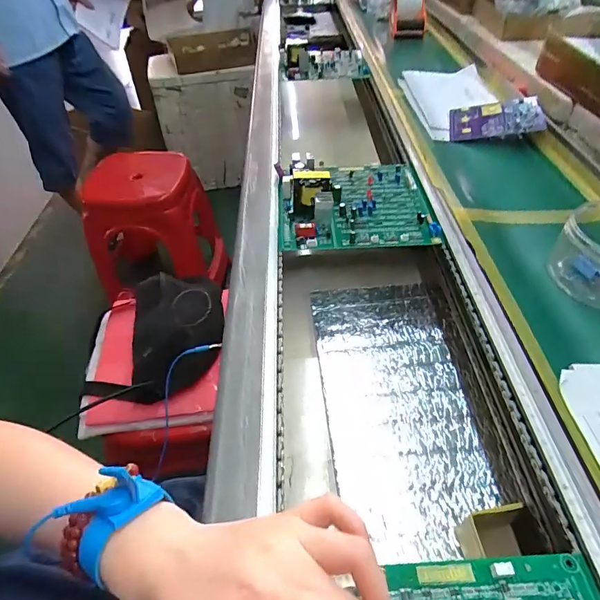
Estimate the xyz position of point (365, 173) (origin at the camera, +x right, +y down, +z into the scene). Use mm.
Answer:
(91, -178, 580)

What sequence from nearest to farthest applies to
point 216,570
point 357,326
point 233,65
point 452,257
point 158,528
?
1. point 216,570
2. point 158,528
3. point 452,257
4. point 357,326
5. point 233,65

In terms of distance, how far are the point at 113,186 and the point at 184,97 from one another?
2.235 feet

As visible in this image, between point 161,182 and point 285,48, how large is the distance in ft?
1.98

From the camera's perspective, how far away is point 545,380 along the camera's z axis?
326 millimetres

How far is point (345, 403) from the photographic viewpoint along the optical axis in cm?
44.0

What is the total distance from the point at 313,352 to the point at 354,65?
0.73 metres

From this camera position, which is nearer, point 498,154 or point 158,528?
point 158,528

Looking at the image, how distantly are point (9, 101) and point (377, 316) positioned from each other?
144.1cm

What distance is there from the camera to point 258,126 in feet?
2.43

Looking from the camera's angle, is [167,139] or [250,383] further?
[167,139]

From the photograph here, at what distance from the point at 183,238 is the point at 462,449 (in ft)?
3.71

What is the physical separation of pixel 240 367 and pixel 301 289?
24.0 cm

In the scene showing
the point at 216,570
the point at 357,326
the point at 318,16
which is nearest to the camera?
the point at 216,570

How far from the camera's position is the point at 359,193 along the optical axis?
0.54 m

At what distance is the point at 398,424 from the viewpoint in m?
0.42

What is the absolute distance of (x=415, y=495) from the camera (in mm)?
372

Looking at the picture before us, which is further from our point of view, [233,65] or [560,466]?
[233,65]

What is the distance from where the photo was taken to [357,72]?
35.88 inches

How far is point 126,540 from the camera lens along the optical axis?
22.1 cm

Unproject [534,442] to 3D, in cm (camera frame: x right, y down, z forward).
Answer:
(17.4, 10.6, 30.8)

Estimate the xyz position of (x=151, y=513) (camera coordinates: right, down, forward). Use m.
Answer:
(-0.085, 0.121, 0.235)

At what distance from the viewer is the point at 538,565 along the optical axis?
0.25 meters
